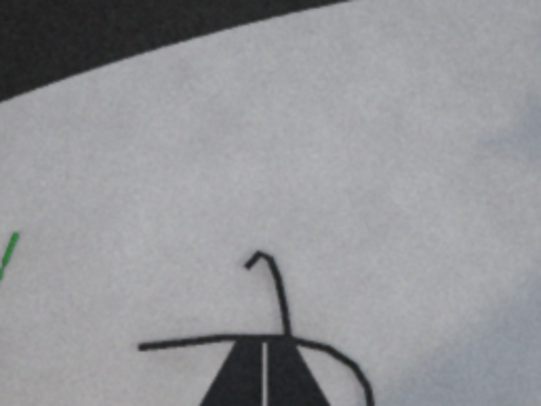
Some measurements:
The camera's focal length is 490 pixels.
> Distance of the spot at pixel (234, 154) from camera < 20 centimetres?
No.
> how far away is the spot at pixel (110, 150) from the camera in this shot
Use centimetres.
About 41.6 centimetres from the camera.
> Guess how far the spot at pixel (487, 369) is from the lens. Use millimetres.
Its depth is about 356 millimetres.
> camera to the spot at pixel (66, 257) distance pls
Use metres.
0.394 metres, roughly.
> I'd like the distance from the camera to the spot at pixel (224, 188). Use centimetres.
It's roughly 40.3 centimetres from the lens.
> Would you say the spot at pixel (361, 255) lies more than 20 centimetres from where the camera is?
Yes.
